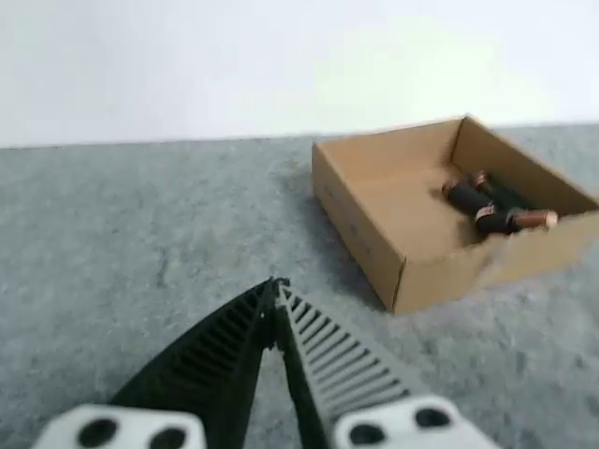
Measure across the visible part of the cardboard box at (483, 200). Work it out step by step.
Physical span ≈ 16.3 cm
Opposite edges: (339, 232), (571, 182)
Span in the image = √((571 - 339)² + (232 - 182)²) = 237 px
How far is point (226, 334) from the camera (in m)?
0.10
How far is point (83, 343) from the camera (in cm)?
25.7
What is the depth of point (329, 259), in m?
0.31
